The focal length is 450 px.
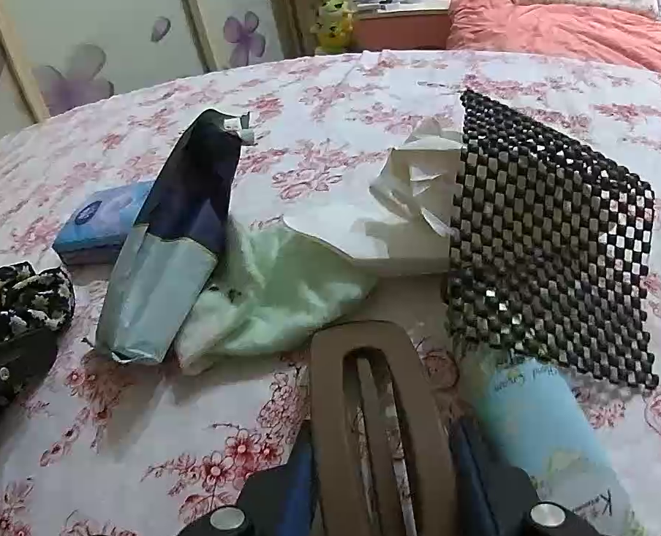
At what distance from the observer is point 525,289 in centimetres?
13.5

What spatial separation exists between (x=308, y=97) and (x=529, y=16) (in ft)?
4.741

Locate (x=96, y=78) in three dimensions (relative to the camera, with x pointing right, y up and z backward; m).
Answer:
(-0.678, 0.554, -1.094)

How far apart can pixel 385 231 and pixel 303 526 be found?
0.363ft

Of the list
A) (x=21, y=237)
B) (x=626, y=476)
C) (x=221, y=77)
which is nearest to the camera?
(x=626, y=476)

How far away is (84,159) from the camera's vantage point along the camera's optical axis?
36.8cm

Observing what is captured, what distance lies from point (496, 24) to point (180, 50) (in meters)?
1.071

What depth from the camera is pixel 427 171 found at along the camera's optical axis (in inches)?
6.17

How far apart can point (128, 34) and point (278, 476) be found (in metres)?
1.479

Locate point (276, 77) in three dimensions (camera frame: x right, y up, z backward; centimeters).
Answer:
(-5.3, 17.5, -38.9)

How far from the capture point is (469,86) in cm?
30.1

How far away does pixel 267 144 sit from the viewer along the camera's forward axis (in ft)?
0.931

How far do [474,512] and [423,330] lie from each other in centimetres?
8.1

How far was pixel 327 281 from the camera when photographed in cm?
15.7

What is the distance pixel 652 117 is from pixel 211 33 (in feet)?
5.473

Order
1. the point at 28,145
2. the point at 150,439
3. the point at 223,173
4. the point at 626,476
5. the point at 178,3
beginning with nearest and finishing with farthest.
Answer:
the point at 626,476, the point at 150,439, the point at 223,173, the point at 28,145, the point at 178,3

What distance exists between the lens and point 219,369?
15.9cm

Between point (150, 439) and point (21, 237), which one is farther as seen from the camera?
point (21, 237)

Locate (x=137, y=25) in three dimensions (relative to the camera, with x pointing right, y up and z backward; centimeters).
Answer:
(-63.1, 78.3, -120.3)

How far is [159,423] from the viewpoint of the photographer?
0.484 ft

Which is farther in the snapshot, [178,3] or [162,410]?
[178,3]

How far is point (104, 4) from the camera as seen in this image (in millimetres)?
1047

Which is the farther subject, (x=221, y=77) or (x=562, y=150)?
(x=221, y=77)
